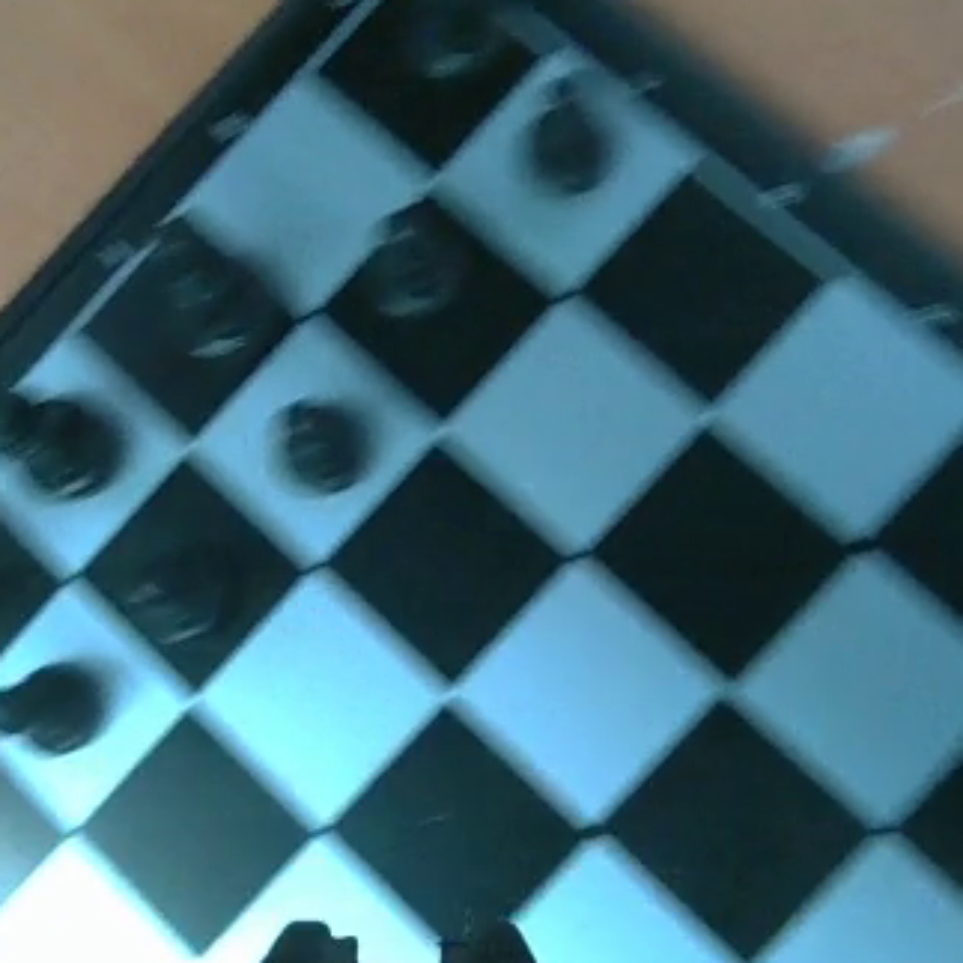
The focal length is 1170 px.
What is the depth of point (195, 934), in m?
0.199
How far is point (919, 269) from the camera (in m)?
0.191
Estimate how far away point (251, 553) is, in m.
0.203
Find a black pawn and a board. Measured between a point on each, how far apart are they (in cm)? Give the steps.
Black pawn: at (55, 711), depth ≈ 19.9 cm
Board: at (725, 615), depth ≈ 19.0 cm
Difference across the image ≈ 11.3 cm
Depth difference = 19.9 - 19.0 = 0.9 cm
Distance = √(difference across the image² + depth difference²) = √(11.3² + 0.9²) = 11.3 cm
